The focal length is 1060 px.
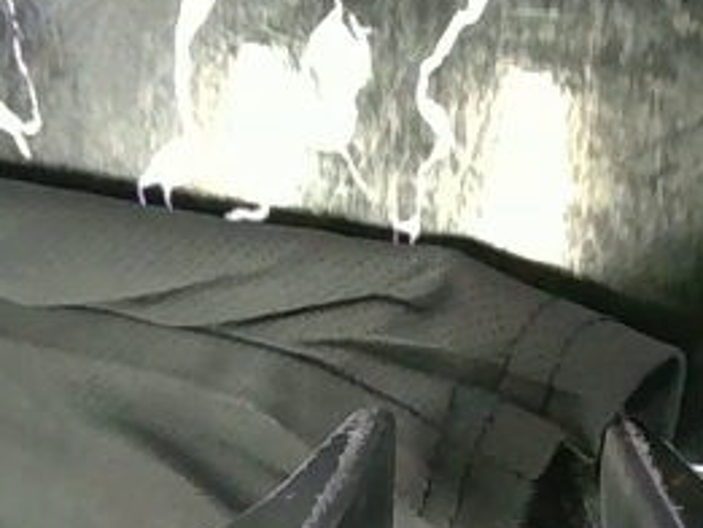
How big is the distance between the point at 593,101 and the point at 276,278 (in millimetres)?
61

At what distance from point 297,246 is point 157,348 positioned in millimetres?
39

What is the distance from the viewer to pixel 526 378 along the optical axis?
0.496 ft

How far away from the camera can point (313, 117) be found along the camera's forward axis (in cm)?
16.4

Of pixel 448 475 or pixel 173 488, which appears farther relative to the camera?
pixel 173 488

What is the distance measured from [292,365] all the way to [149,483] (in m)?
0.048

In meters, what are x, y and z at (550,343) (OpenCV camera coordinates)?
(0.028, 0.011, 0.147)

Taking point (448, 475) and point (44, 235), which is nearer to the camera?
point (448, 475)

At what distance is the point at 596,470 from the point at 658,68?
5.8cm

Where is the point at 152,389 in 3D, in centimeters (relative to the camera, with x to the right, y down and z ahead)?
(-3.5, 2.3, 19.6)

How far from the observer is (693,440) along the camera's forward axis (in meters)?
0.142

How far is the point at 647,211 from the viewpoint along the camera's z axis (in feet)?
0.450

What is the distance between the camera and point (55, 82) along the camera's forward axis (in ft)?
0.635

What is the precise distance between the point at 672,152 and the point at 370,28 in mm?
48

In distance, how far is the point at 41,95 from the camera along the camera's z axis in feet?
0.645

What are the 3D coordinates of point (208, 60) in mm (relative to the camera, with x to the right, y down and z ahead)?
(-22, -32, 173)

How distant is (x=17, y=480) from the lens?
0.231m

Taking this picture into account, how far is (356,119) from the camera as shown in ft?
0.524

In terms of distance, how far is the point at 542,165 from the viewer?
0.144 metres

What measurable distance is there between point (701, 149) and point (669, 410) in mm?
37
